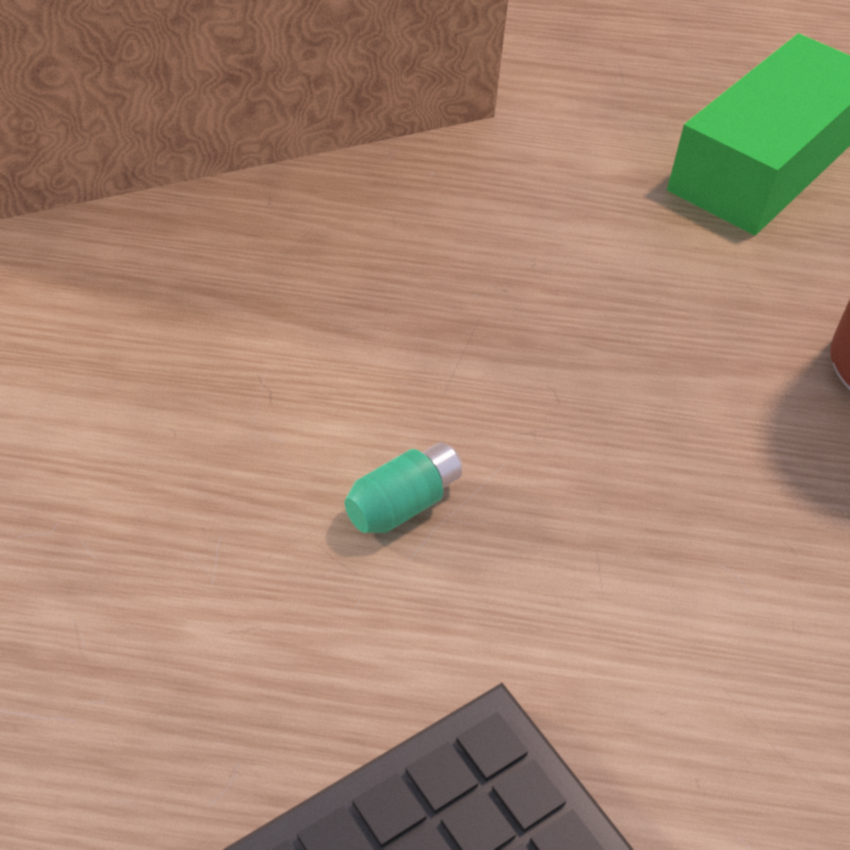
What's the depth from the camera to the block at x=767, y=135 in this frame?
55.8cm.
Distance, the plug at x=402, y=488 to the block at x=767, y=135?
26.3cm.
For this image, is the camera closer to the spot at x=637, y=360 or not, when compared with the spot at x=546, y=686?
Nope.
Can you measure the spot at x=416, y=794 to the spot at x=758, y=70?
40.6cm.
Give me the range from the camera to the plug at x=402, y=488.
43.1cm.
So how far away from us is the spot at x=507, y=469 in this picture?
46.6cm.
